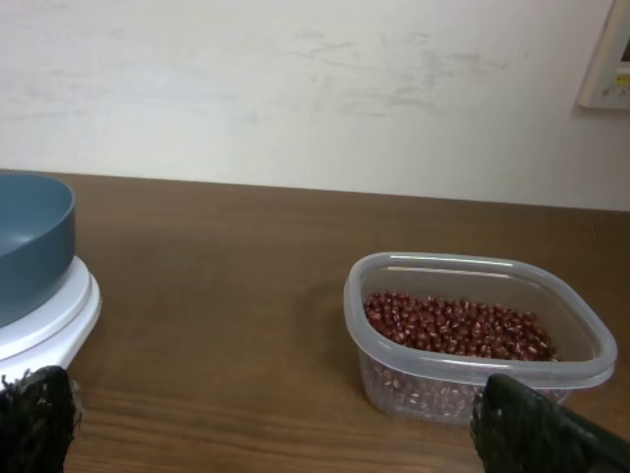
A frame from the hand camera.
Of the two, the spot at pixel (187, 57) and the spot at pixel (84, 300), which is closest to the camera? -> The spot at pixel (84, 300)
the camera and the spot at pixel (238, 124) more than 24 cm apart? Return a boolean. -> True
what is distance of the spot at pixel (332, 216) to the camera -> ~55.8 cm
